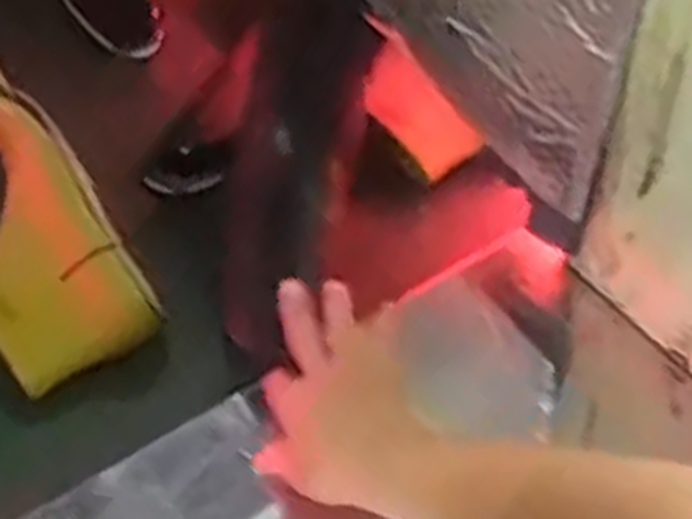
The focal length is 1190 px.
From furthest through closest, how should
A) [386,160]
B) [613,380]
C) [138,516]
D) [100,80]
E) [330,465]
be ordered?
[100,80] → [386,160] → [613,380] → [138,516] → [330,465]

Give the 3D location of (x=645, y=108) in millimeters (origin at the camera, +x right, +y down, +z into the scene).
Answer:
(175, -88, 689)

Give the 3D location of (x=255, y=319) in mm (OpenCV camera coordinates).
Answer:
(-59, 39, 774)

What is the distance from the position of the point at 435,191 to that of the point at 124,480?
0.33 meters

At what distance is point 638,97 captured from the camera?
688mm

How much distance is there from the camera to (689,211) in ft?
2.33

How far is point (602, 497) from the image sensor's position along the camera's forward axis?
44.9 cm

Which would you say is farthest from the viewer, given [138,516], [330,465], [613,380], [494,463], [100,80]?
[100,80]

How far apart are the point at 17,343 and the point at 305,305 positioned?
0.669 ft

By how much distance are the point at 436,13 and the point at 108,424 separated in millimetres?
361

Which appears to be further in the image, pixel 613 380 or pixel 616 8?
pixel 613 380

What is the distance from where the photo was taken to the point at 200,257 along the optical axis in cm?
88.9

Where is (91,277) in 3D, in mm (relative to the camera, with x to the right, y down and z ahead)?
(-174, 12, 824)

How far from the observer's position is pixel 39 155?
0.89 m

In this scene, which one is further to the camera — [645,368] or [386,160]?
[386,160]

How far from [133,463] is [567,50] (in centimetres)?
37.2

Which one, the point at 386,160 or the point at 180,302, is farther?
the point at 386,160

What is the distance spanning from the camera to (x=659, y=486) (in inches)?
17.13

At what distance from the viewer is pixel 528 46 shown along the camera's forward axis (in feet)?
2.41

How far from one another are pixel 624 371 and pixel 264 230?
27.0 centimetres

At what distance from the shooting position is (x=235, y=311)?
2.591ft

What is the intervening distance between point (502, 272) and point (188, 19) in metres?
0.38

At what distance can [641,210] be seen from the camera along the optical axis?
741 mm
